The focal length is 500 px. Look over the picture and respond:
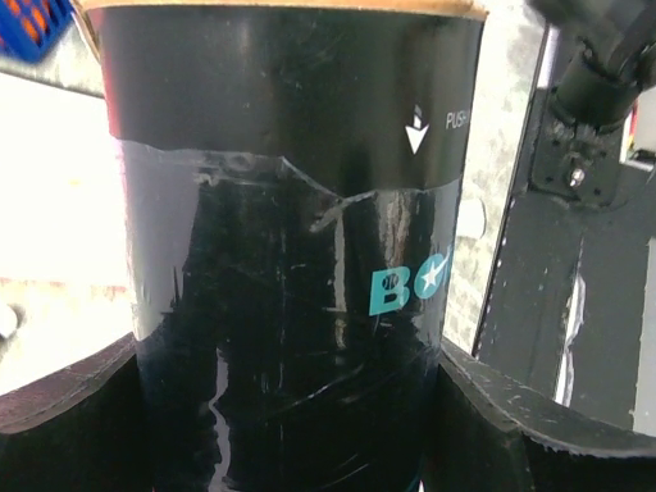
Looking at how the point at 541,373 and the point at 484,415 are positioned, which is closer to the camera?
the point at 484,415

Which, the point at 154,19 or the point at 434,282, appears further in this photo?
the point at 434,282

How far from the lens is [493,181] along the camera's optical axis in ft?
1.469

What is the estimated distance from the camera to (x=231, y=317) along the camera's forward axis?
7.7cm

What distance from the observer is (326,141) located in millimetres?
67

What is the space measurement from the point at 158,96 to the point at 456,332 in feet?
1.162

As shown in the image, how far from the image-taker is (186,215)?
7.3 centimetres

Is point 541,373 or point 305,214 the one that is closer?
point 305,214

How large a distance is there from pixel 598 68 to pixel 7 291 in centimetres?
51.7

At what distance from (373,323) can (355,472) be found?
0.101ft

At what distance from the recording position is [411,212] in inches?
3.03

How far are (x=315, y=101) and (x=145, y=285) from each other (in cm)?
4.3

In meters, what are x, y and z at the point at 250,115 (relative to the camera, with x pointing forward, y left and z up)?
(0.066, 0.010, 0.017)

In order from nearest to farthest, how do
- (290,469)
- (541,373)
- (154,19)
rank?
(154,19) → (290,469) → (541,373)

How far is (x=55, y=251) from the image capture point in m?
0.396

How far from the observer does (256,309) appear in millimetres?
76

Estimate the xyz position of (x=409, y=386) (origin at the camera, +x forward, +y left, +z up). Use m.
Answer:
(0.090, -0.015, -0.025)

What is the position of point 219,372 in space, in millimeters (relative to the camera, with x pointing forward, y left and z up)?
(81, 18, -21)

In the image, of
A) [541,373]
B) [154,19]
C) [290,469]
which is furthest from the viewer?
[541,373]

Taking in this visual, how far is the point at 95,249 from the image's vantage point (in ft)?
1.304

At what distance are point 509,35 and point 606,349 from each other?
328 millimetres

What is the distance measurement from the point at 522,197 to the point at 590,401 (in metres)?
0.173

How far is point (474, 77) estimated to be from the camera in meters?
0.082
